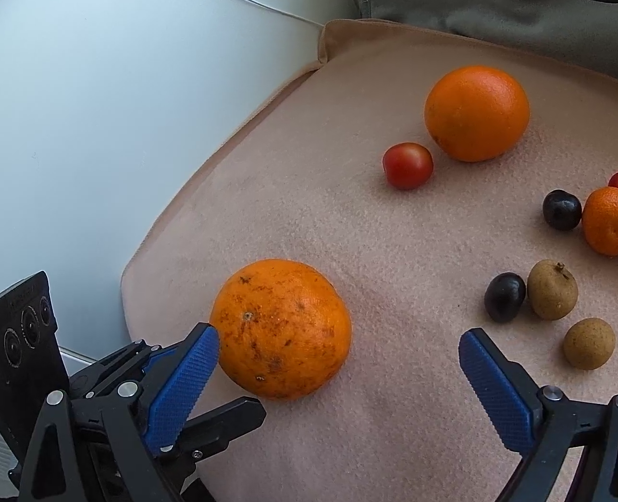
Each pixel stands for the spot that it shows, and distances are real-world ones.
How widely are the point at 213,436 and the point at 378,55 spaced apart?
362mm

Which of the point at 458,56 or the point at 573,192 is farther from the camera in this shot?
the point at 458,56

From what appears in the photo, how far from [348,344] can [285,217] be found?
4.36 inches

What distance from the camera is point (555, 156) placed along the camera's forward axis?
0.443ft

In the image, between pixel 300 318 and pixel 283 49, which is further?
pixel 283 49

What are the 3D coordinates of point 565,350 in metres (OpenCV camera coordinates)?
(0.113, 0.046, 0.090)

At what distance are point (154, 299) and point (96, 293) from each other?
0.422 feet

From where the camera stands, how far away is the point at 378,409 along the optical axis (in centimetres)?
12.4

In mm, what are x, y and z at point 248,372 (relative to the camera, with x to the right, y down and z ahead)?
(-27, 52, 120)

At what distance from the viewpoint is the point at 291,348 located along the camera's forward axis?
0.12 metres

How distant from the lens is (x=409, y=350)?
131 mm

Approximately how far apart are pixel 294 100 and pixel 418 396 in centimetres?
30.3

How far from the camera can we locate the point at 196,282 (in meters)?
0.22

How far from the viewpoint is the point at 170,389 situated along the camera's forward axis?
0.235 feet

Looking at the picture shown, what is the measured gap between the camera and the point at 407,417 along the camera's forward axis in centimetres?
11.5

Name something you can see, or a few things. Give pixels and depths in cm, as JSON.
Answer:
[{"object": "speckled orange", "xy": [281, 328], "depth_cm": 11.8}]

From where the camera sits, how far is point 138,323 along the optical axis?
9.49 inches
